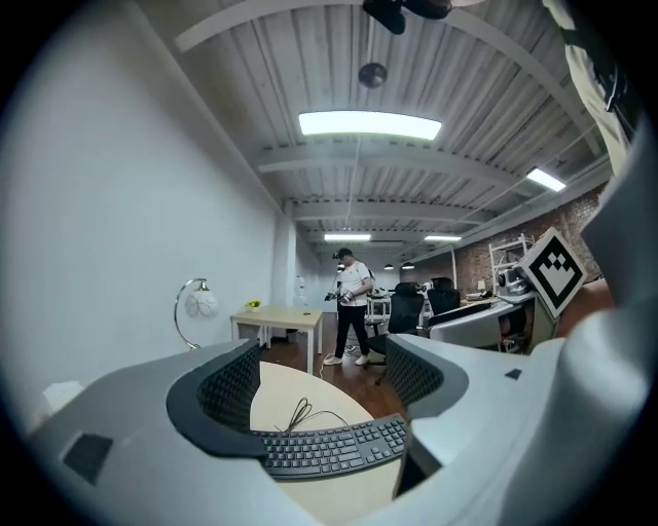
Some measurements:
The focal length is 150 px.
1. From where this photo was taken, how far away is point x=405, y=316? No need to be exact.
1.8 m
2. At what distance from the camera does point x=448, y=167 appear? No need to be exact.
1.7 m
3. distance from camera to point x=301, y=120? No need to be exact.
1.0 m
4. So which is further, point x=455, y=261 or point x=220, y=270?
point x=455, y=261
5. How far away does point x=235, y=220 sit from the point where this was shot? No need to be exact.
1.7 m
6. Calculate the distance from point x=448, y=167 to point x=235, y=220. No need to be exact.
3.0 m
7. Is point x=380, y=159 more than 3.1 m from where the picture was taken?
no
